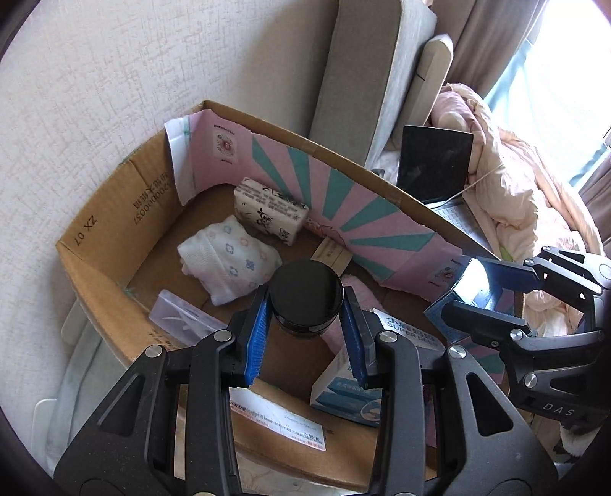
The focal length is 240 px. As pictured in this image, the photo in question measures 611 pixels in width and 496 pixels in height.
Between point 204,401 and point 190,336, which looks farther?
point 190,336

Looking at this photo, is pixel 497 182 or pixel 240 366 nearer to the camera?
pixel 240 366

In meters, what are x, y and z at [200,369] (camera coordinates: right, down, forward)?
(-0.033, 0.038, 0.061)

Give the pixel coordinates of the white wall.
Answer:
[95,75]

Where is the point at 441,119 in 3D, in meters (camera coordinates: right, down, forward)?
(0.512, -0.491, 0.675)

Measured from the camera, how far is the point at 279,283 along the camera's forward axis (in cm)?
11.6

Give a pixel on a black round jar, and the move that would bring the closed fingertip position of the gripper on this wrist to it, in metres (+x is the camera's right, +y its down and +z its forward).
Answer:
(305, 299), offset (0.000, -0.010, -0.019)

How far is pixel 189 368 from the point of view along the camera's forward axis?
0.215ft

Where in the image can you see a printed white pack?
(271,210)

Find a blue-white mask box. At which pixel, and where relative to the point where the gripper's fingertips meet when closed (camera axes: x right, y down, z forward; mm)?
(348, 385), offset (30, 64, 15)

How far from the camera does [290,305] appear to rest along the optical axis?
10.9 centimetres

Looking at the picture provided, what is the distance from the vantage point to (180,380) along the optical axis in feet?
0.209

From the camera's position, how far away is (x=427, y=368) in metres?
0.065

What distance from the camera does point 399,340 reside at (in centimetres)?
7.4

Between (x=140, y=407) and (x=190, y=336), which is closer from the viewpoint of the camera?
(x=140, y=407)

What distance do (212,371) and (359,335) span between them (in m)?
0.055

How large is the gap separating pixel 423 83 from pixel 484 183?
0.416 meters

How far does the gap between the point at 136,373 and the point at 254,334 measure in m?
0.048

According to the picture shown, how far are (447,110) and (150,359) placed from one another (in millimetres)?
1029

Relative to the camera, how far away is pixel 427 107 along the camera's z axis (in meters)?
0.634

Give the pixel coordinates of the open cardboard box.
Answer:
(95, 244)

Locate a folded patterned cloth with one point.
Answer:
(230, 263)

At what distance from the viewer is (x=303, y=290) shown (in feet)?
0.372
